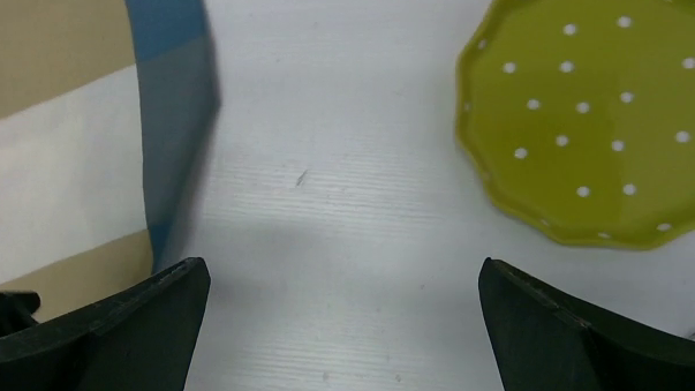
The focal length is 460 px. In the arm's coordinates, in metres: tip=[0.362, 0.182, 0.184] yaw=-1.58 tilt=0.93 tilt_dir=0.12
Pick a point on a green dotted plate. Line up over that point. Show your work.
Green dotted plate: pixel (587, 103)
Spot straight below the gripper: (388, 250)
Error right in the image ≈ 0.136 m
Error up in the image ≈ 0.099 m
Image right, in the arm's axes = (cos(yaw), sin(yaw)) = (cos(-1.58), sin(-1.58)) = (-0.009, -1.000)
Image up, in the arm's axes = (-sin(yaw), cos(yaw)) = (1.000, -0.009)
Move = error right · image right + error up · image up = 0.136 · (-0.009, -1.000) + 0.099 · (1.000, -0.009) = (0.098, -0.137) m
Goal = tip + move = (0.362, 0.182) + (0.098, -0.137) = (0.460, 0.045) m
Length of the move = √(0.098² + (-0.137)²) = 0.168 m
Lined up before the move (within 0.02 m)? 0.168 ≥ 0.02, so no
